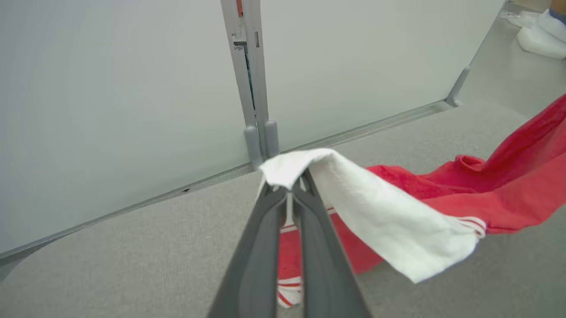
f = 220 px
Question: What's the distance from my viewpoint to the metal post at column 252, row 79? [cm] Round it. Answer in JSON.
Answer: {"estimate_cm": 56}

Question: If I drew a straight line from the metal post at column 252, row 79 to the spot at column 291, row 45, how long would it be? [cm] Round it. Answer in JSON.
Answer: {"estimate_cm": 13}

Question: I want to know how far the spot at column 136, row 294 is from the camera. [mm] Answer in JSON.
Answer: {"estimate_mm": 253}

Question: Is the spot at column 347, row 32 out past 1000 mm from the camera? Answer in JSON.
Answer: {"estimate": false}

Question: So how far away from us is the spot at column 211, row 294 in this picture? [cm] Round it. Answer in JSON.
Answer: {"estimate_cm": 25}

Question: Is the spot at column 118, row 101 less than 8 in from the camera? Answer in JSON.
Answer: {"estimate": false}

